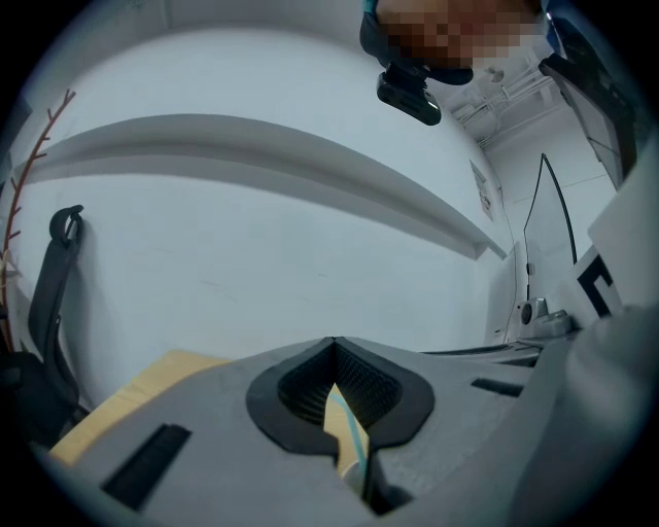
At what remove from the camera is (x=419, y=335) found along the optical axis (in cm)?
74.3

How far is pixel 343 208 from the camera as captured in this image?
2.047ft

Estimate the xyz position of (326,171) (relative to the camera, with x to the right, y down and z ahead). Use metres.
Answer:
(-0.016, -0.385, 0.601)

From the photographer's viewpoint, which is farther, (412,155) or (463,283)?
(463,283)

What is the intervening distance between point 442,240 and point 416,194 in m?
0.418

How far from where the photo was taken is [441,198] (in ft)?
2.118

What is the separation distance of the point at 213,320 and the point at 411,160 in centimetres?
102.2

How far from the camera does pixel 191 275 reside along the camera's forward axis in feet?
1.342

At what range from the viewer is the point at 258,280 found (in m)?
0.491

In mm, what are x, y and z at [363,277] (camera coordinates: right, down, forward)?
(139, 62, 635)

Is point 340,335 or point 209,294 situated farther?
point 340,335

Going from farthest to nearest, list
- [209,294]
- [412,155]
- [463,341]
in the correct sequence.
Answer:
1. [463,341]
2. [412,155]
3. [209,294]

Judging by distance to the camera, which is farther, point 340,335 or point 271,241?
point 340,335

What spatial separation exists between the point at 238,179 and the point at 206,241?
0.250 meters

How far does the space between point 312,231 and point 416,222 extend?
0.593 metres

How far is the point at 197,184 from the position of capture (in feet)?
1.393

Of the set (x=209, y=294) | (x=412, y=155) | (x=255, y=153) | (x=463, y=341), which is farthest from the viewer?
(x=463, y=341)

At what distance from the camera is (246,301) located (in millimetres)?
471

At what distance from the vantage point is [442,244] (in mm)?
868

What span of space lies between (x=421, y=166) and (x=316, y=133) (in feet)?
1.723

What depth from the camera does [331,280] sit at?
22.93 inches

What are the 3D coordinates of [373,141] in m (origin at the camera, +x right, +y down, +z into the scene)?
(0.169, -0.482, 0.516)

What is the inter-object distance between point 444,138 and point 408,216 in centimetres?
80.6
